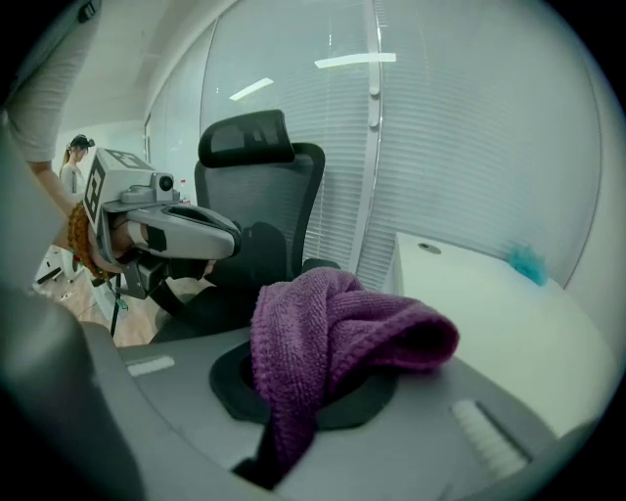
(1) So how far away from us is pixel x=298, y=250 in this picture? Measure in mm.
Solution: 472
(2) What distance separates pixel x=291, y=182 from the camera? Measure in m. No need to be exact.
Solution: 0.44
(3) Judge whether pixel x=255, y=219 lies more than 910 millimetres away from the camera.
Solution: No
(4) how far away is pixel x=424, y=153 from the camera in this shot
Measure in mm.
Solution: 333
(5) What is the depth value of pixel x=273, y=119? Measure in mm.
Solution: 340
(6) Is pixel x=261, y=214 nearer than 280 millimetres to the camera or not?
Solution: No
